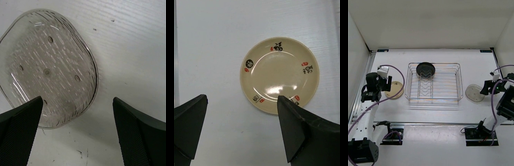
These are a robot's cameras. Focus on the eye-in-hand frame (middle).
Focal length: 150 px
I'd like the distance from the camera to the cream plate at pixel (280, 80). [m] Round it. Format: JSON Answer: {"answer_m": 0.31}
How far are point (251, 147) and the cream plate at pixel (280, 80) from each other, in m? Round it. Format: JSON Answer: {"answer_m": 0.15}
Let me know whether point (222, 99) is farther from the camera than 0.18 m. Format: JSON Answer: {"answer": true}
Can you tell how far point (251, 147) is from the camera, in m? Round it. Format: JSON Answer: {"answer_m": 0.31}
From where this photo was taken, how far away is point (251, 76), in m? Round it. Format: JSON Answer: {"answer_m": 0.32}
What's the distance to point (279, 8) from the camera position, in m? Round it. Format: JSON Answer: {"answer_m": 0.32}
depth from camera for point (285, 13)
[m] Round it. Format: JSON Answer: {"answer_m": 0.31}
